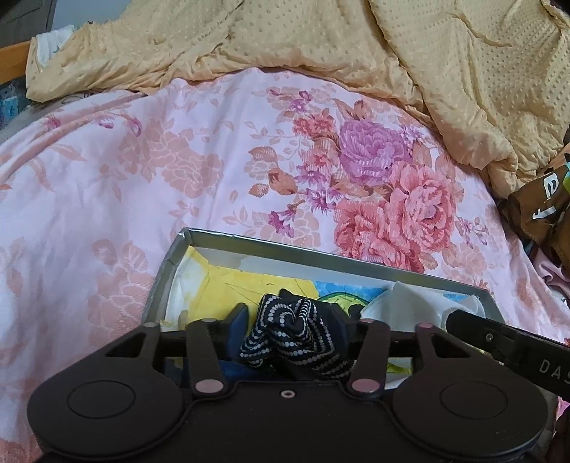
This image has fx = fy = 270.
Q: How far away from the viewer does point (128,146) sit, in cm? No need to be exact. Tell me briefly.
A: Estimated at 18 cm.
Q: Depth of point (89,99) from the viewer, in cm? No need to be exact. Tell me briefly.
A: Roughly 21 cm from the viewpoint.
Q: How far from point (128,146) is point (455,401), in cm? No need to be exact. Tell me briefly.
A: 25 cm or so.
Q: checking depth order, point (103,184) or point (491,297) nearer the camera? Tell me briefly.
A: Looks like point (103,184).
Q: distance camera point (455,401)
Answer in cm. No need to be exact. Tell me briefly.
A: 5 cm.
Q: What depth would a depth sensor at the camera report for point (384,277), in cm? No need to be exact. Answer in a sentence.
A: It's roughly 24 cm from the lens.
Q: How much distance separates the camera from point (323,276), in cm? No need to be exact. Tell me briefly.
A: Looks like 22 cm.
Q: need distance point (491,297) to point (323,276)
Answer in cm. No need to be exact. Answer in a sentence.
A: It's about 23 cm.
